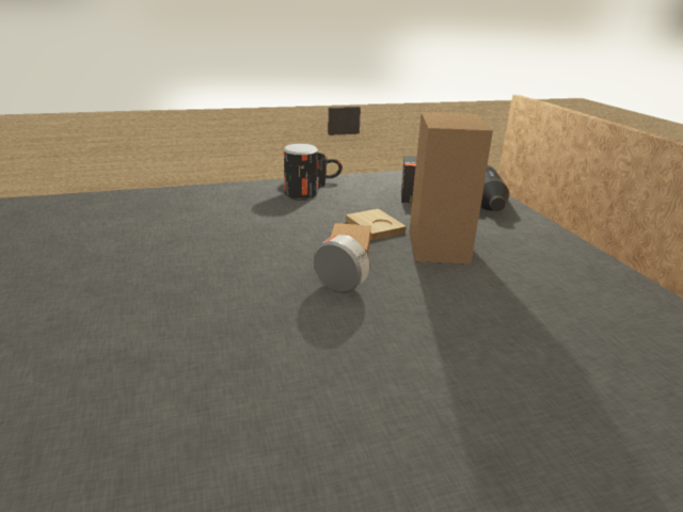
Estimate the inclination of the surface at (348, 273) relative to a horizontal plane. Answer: approx. 90°
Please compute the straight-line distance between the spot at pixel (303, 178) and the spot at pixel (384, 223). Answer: approx. 0.221 metres
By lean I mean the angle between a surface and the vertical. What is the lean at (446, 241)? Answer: approx. 0°
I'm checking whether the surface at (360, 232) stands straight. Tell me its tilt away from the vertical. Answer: approx. 90°
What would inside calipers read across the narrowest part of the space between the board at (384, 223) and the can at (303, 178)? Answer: approx. 0.137 metres
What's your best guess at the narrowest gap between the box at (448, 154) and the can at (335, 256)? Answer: approx. 0.131 metres
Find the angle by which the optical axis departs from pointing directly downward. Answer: approx. 63°
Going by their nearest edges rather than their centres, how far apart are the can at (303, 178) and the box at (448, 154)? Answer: approx. 0.257 metres
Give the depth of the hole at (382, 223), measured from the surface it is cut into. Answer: approx. 0.004 metres
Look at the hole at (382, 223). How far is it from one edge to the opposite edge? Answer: approx. 0.039 metres
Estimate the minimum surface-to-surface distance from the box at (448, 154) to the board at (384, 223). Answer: approx. 0.007 metres
